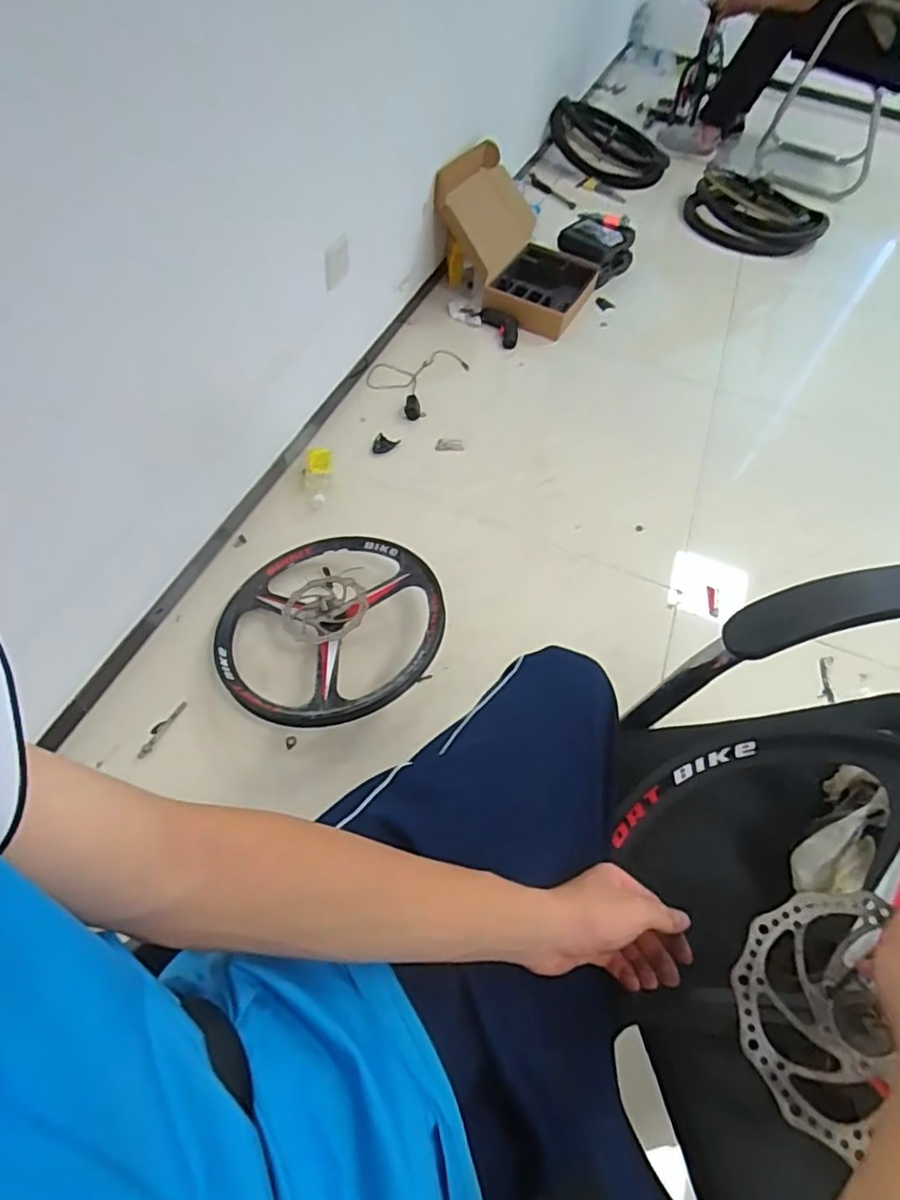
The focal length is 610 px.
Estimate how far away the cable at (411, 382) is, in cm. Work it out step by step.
Edge pixels: (464, 359), (404, 418)
Actual size: about 23.6 cm
Apparent size = sqrt((464 - 404)^2 + (418 - 359)^2) = 84 px
Distance from the camera = focal length * actual size / apparent size = 610 * 23.6 / 84 = 171.4 cm
